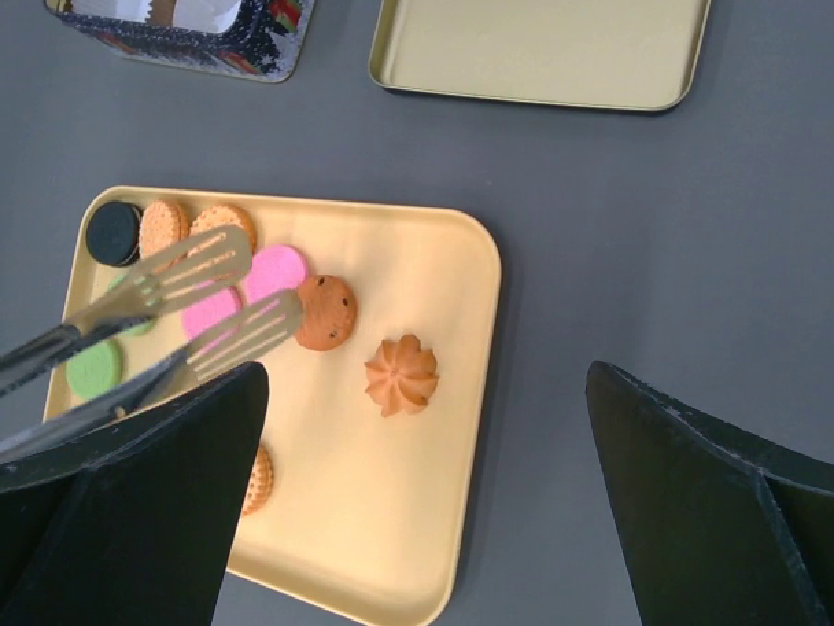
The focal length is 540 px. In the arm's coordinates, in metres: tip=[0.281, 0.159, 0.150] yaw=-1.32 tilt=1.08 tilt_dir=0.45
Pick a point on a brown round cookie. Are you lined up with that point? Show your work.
Brown round cookie: pixel (327, 297)
Going straight down, the gripper lands at: (519, 383)
Offset right in the picture ≈ -0.106 m
Offset up in the picture ≈ 0.048 m
Picture right, in the arm's axes = (cos(yaw), sin(yaw)) = (cos(-1.32), sin(-1.32)) = (0.248, -0.969)
Picture up, in the arm's axes = (-sin(yaw), cos(yaw)) = (0.969, 0.248)
Move = offset right × picture right + offset up × picture up = -0.106 × (0.248, -0.969) + 0.048 × (0.969, 0.248) = (0.020, 0.115) m
Target = tip + move = (0.281, 0.159) + (0.020, 0.115) = (0.301, 0.274) m
Distance to move = √(0.020² + 0.115²) = 0.117 m
Lined up (within 0.02 m)? 0.117 ≥ 0.02, so no
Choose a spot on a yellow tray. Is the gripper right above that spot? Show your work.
Yellow tray: pixel (354, 536)
Going straight down, the gripper lands at: (519, 383)
Offset right in the picture ≈ -0.094 m
Offset up in the picture ≈ -0.084 m
Picture right, in the arm's axes = (cos(yaw), sin(yaw)) = (cos(-1.32), sin(-1.32)) = (0.248, -0.969)
Picture up, in the arm's axes = (-sin(yaw), cos(yaw)) = (0.969, 0.248)
Move = offset right × picture right + offset up × picture up = -0.094 × (0.248, -0.969) + (-0.084) × (0.969, 0.248) = (-0.105, 0.070) m
Target = tip + move = (0.281, 0.159) + (-0.105, 0.070) = (0.176, 0.229) m
Distance to move = √((-0.105)² + 0.070²) = 0.126 m
Lined up (within 0.02 m)? 0.126 ≥ 0.02, so no
